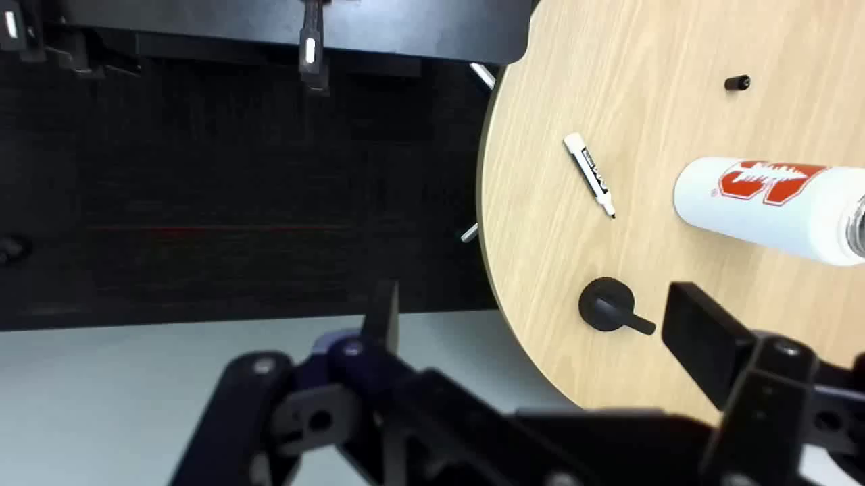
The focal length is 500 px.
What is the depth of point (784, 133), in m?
0.646
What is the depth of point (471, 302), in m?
1.398
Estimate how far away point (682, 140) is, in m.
0.620
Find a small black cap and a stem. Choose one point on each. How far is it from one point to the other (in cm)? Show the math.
Small black cap: pixel (736, 82), depth ≈ 59.9 cm
Stem: pixel (607, 304), depth ≈ 59.6 cm
Offset in the image plane ≈ 31.1 cm
Depth offset = 59.9 − 59.6 = 0.3 cm
Distance = √(offset in the image plane² + depth offset²) = √(31.1² + 0.3²) = 31.1 cm
